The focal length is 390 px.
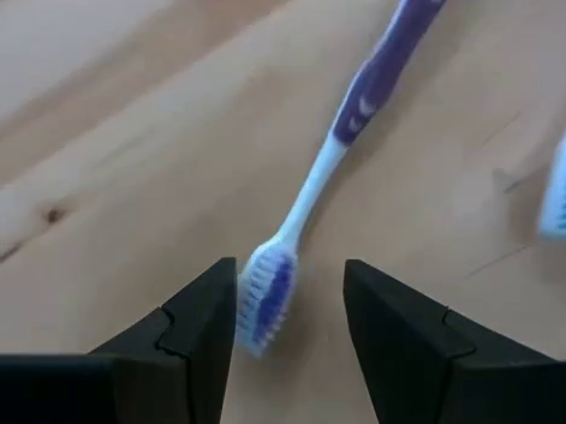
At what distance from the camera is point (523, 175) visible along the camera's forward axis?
12.8 cm

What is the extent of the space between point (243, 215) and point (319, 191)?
0.084 ft

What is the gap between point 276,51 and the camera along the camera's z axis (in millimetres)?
133

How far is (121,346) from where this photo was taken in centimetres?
5.9

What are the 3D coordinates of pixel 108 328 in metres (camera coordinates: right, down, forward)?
(-0.057, 0.038, 0.122)

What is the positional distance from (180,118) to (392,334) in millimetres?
95

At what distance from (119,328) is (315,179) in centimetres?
8.0

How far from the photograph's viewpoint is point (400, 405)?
0.075 meters

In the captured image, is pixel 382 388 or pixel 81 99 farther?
pixel 81 99

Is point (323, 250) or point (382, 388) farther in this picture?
point (323, 250)

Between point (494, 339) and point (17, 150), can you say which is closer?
point (494, 339)

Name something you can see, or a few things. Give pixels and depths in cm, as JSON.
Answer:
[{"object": "purple toothbrush", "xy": [371, 93], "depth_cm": 12.7}]

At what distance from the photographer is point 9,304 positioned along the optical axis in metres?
0.122

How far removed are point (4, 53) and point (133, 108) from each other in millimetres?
55

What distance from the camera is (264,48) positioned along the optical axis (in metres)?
0.133

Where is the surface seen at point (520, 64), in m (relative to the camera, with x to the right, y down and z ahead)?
(0.077, -0.048, 0.132)

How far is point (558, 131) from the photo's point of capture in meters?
0.129

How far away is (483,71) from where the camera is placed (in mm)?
132
